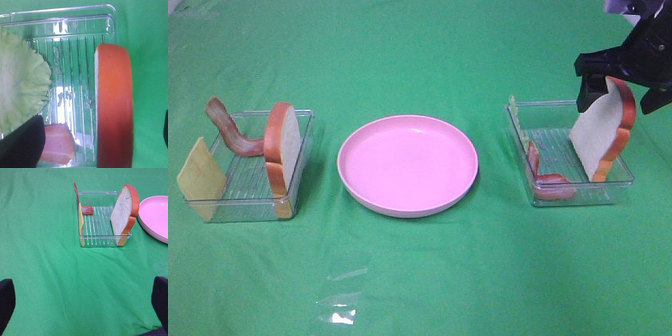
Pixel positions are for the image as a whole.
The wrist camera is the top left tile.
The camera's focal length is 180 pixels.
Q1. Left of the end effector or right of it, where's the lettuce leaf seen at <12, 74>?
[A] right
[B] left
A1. [B]

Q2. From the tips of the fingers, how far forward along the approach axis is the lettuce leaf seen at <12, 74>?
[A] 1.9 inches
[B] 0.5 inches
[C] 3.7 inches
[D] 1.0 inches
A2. [C]

